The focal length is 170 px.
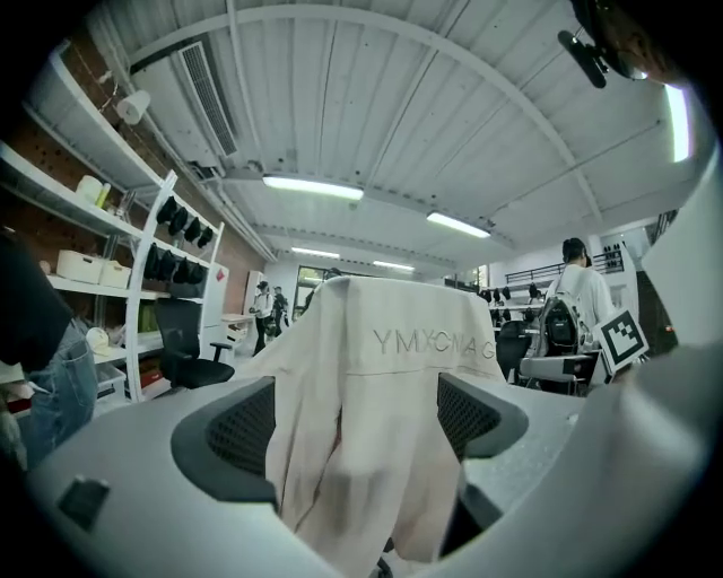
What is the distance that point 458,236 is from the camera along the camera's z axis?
3.37 meters

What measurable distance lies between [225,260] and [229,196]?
4.125ft

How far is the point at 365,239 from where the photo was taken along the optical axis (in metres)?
4.21

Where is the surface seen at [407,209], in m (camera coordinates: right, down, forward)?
(0.715, -1.246, 2.413)

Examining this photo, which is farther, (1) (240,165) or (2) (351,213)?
(2) (351,213)

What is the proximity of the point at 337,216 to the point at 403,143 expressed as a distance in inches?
77.00

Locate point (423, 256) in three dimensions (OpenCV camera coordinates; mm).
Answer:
(1789, -974, 4663)

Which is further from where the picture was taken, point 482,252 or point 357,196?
point 482,252

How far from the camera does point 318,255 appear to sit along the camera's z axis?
4.72 metres

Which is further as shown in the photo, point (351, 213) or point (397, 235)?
point (397, 235)

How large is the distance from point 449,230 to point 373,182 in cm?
197.8

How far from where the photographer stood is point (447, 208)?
8.300 ft

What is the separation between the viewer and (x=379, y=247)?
14.613 feet

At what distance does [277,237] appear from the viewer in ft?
13.07

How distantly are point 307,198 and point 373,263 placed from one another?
8.993 feet

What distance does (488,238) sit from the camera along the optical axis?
283.7cm

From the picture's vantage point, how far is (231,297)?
333.9cm

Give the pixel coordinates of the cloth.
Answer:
(372, 452)
